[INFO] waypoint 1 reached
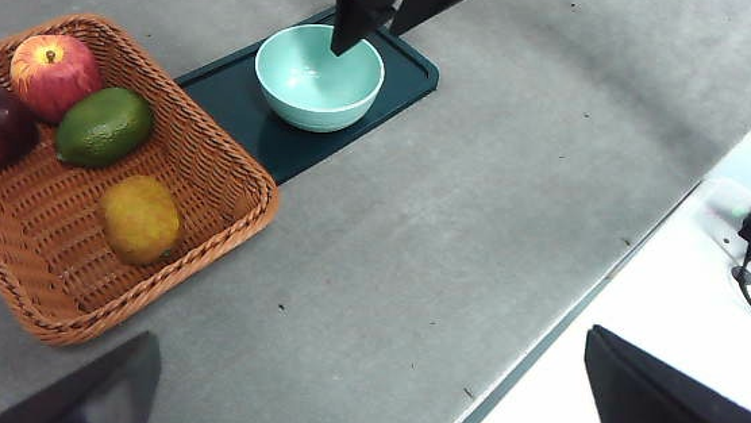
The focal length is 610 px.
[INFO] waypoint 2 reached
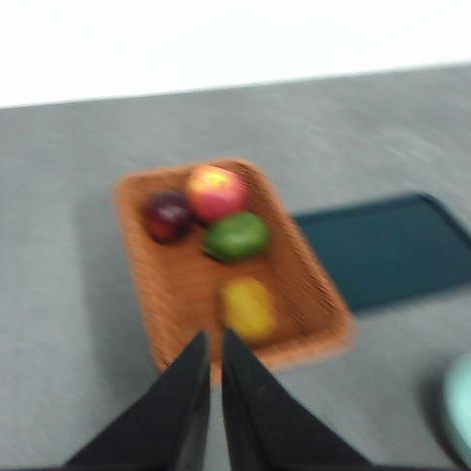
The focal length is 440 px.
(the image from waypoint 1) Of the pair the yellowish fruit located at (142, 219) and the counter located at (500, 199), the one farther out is the counter.
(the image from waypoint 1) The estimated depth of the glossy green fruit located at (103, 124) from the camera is 50 cm.
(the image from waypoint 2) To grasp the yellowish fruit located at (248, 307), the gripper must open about 5 cm.
